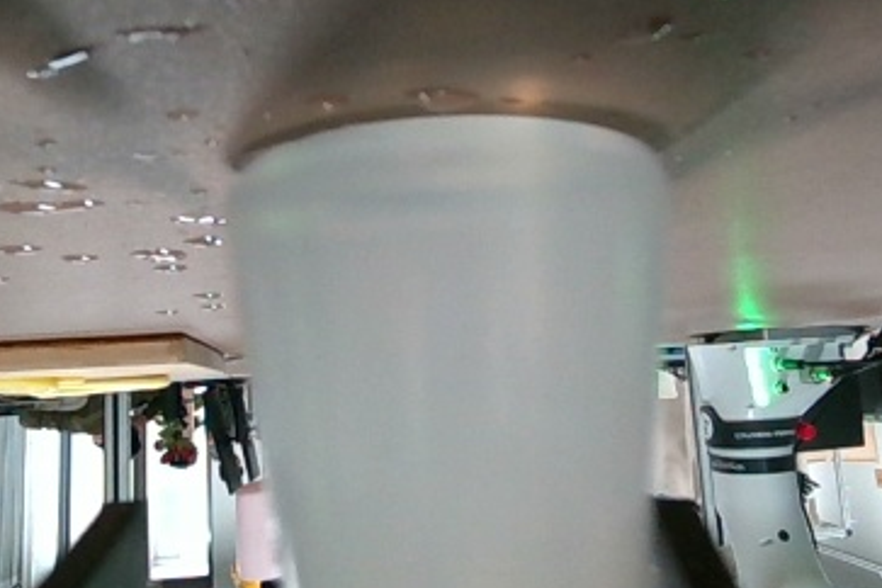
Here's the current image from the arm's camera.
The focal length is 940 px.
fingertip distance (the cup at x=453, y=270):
6.3 centimeters.
